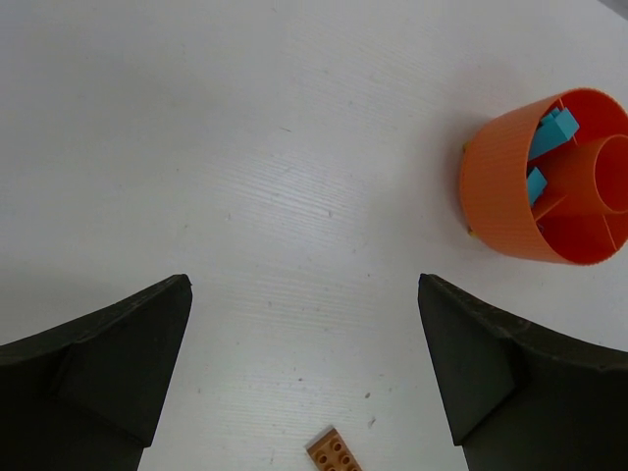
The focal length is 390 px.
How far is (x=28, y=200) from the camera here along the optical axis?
0.261 metres

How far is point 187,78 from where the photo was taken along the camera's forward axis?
0.967 ft

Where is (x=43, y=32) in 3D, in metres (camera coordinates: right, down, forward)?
(-0.188, -0.143, 0.261)

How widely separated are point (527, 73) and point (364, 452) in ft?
1.408

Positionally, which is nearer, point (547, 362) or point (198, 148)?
point (547, 362)

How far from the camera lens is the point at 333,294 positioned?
342 mm

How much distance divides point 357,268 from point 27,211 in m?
0.256

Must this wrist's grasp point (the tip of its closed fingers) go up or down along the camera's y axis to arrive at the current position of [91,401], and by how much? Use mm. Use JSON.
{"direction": "down", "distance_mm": 21}

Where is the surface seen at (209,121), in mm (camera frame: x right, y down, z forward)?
(-85, -94, 301)

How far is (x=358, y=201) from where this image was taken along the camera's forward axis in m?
0.348

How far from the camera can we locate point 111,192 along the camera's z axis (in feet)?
0.913

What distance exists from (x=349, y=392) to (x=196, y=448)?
13.7 centimetres

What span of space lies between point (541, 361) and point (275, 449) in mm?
313

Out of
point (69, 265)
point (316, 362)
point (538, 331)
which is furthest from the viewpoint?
point (316, 362)

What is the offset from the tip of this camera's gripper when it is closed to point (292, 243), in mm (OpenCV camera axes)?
(-15, -14, 178)

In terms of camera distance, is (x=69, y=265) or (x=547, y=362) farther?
(x=69, y=265)

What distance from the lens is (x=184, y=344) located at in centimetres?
29.8

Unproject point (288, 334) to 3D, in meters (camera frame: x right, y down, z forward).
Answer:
(-0.024, 0.079, 0.328)

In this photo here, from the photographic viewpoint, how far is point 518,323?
92 millimetres

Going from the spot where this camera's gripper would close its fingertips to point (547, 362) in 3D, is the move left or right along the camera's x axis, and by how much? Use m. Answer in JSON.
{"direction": "right", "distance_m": 0.045}

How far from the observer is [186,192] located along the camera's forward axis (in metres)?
0.296

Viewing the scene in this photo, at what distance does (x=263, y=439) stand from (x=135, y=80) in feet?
0.992

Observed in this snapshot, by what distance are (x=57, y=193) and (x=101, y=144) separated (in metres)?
0.046

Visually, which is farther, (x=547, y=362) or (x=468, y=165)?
(x=468, y=165)

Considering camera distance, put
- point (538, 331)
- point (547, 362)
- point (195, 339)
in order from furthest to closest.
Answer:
point (195, 339), point (538, 331), point (547, 362)

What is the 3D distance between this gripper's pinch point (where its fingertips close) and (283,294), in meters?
0.180

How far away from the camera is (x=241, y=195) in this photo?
31.2cm
